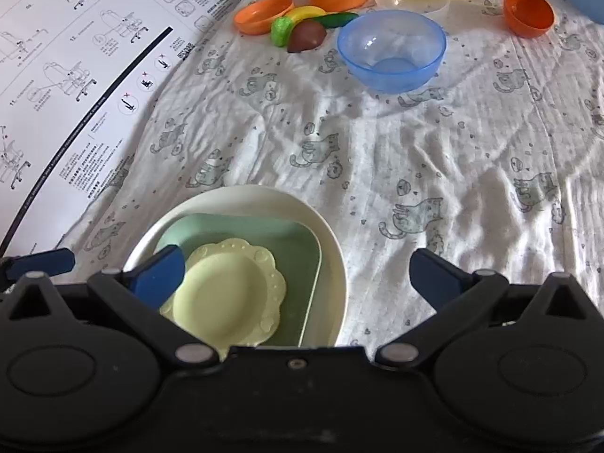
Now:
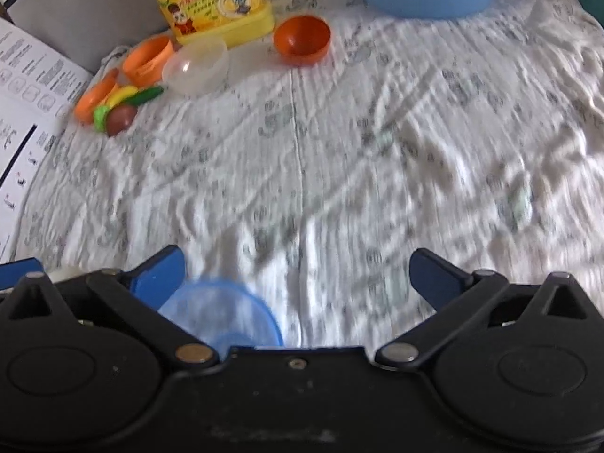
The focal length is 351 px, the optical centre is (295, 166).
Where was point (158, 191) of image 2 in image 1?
[383, 118]
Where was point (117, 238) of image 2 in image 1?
[323, 161]
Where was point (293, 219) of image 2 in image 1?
[550, 176]
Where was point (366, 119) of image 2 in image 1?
[592, 102]
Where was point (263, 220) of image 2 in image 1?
[521, 171]
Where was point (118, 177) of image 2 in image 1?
[320, 94]
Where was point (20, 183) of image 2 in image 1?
[146, 84]
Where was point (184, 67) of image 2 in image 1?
[395, 2]
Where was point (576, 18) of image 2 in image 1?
out of view
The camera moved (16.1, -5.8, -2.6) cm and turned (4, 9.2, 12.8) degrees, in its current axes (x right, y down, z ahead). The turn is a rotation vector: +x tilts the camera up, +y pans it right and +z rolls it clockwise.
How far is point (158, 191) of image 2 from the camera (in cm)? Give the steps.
In image 1: (383, 118)
Lens distortion: too large to triangulate
Depth ≈ 34.0 cm
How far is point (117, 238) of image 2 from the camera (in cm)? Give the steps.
In image 1: (323, 161)
Lens distortion: too large to triangulate
Depth ≈ 32.1 cm
